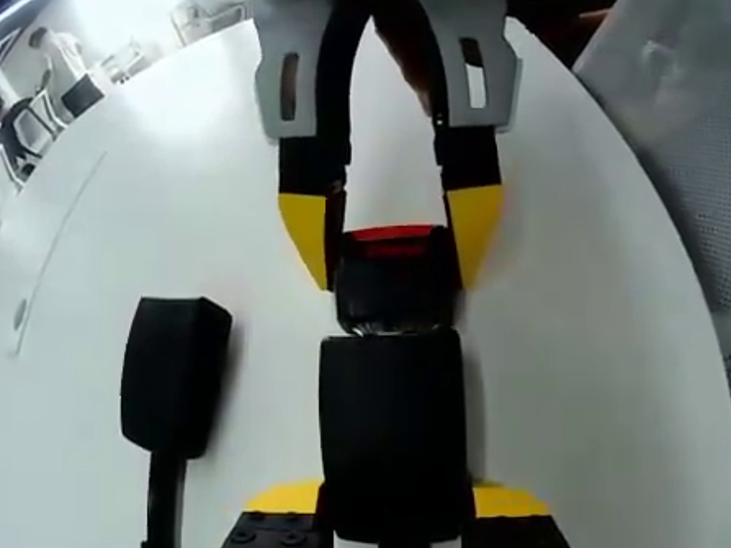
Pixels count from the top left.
Under 20cm from the camera, the spot at (466, 282)? Format: JSON
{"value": true}
is the spot at (476, 507) closer than 4cm to the camera
Format: JSON
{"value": false}
Find the depth of the spot at (569, 344). (Unit: cm) Format: JSON
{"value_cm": 12.5}
What's the depth of the spot at (625, 89) in this frame? (Unit: cm) Format: JSON
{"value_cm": 20.1}
Between the spot at (569, 344) and the spot at (466, 282), what's the distance? (Unit: cm) Format: JSON
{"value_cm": 5.2}
